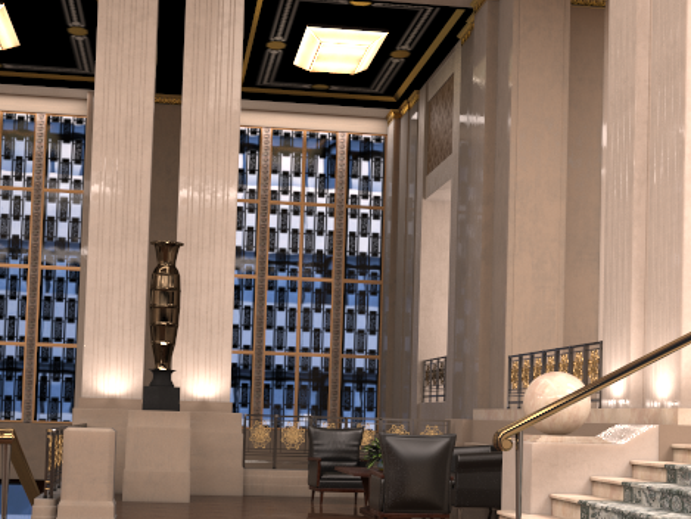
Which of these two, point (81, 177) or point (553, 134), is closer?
point (553, 134)

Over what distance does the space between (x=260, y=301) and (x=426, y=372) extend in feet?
12.8

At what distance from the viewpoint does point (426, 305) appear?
67.8 feet

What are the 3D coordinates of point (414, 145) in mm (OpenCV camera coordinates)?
(1147, -1880, 21669)

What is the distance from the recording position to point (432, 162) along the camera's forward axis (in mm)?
20541

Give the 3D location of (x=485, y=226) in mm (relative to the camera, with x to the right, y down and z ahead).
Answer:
(1722, -401, 16028)

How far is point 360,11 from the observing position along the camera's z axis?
18.0 metres

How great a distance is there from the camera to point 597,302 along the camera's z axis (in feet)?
52.9

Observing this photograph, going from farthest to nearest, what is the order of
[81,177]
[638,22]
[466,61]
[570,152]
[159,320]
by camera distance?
[81,177] > [466,61] > [570,152] > [159,320] > [638,22]

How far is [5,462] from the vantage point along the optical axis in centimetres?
984

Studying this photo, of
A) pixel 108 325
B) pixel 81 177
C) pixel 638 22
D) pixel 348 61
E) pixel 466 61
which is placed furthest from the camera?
pixel 81 177

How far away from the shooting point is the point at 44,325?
73.4 ft

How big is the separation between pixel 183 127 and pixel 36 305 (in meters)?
7.87

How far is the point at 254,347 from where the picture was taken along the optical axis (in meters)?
22.8

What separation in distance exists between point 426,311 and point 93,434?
36.9 feet

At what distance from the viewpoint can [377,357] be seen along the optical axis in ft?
75.7

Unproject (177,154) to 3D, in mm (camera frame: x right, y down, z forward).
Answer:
(-2872, -1787, 22371)

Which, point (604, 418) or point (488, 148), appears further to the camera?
point (488, 148)

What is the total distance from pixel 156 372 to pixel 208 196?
8.49ft

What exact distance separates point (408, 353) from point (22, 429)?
6.45m

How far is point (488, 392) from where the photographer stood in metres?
15.8

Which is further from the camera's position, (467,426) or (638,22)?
(467,426)

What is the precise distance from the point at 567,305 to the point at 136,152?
220 inches
